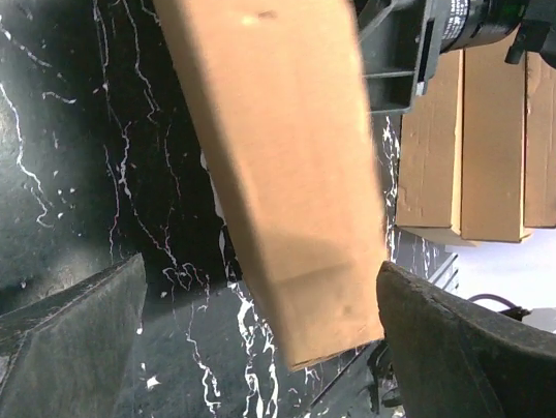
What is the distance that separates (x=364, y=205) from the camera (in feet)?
0.51

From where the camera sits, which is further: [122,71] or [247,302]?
[247,302]

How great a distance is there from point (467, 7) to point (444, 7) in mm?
32

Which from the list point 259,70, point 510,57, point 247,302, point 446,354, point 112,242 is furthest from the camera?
point 510,57

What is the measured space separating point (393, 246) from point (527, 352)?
1.382 feet

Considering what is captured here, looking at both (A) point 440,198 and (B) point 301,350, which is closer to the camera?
(B) point 301,350

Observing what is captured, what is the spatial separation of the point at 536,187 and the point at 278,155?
425 millimetres

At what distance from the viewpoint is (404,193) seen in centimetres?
47.9

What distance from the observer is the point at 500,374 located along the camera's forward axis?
7.0 centimetres

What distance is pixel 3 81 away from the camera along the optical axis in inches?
5.56

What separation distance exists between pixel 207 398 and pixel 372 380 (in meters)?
0.26

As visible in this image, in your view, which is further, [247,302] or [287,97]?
[247,302]

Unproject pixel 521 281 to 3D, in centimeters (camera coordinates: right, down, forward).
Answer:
(40.8, 12.2, 68.5)

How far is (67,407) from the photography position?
8.7cm

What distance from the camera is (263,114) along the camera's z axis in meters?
0.14

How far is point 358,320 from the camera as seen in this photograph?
0.555 ft

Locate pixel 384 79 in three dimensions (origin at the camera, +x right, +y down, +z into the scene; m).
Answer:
(0.063, -0.077, 0.244)

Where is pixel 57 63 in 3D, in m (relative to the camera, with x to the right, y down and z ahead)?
(-0.087, -0.057, 0.157)

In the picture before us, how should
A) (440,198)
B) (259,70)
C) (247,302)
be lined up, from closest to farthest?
(259,70) → (247,302) → (440,198)

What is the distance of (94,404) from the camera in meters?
0.10

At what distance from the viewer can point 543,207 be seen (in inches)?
17.94

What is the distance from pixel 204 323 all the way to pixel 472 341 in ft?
0.56

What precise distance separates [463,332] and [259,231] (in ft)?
0.27
